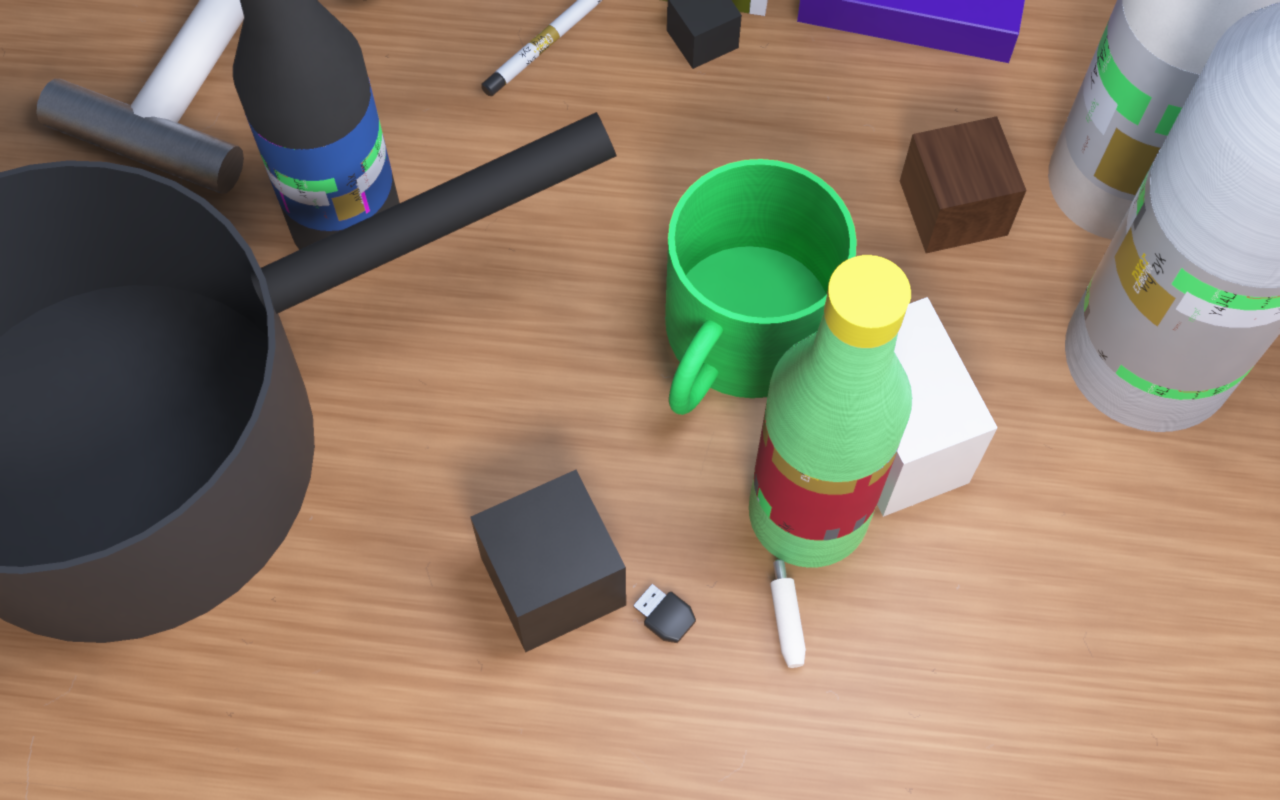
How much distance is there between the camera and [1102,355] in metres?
0.81

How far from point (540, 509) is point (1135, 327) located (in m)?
0.29

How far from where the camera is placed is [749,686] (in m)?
0.78

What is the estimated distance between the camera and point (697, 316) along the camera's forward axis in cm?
78.7

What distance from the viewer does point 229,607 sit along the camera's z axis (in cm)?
79.8

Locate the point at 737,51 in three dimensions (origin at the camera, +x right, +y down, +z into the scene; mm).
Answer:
(55, -196, 931)

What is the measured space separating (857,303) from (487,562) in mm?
252

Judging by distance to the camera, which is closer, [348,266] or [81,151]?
[348,266]

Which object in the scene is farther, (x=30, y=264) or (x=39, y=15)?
(x=39, y=15)

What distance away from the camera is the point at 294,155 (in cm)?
77.4

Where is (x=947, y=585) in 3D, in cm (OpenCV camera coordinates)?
(14.9, 9.0, 80.4)

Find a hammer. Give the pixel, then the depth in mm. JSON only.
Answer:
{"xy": [159, 106], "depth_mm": 887}

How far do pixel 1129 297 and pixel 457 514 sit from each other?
13.22 inches

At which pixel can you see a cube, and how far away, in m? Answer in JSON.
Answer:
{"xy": [703, 28], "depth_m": 0.901}

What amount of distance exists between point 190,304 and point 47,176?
0.372ft

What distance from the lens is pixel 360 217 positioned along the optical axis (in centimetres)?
83.5

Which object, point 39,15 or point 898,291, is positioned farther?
point 39,15

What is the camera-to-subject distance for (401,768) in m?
0.77

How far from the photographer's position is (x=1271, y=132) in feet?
2.04
